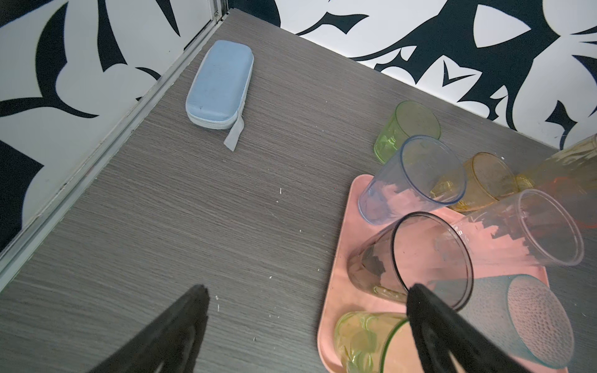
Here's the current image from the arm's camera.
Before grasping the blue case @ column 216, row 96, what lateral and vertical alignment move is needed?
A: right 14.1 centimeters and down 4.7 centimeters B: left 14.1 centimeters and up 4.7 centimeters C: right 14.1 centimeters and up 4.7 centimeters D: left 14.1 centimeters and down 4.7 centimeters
B
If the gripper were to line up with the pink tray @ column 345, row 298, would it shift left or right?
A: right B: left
A
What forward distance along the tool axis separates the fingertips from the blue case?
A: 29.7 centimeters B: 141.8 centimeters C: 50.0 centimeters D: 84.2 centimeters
A
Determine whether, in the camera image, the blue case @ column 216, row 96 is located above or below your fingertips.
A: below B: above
B
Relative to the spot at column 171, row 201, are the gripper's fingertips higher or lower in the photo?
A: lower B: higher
A
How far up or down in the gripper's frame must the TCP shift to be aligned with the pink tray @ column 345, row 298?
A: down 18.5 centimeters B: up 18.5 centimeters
A
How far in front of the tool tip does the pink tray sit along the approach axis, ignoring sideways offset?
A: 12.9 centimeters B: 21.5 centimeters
A
